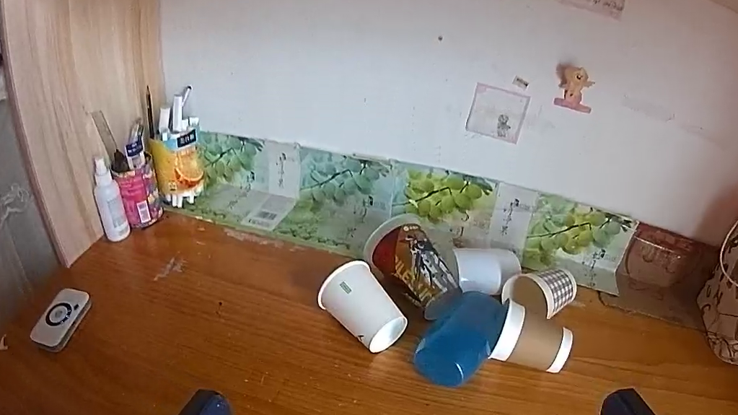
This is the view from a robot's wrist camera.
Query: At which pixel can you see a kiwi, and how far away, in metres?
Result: not in view
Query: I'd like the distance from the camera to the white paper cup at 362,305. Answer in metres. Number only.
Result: 0.471
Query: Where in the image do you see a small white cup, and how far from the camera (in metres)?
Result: 487,269, 0.552 m
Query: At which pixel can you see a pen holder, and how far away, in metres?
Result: 146,183, 0.586 m
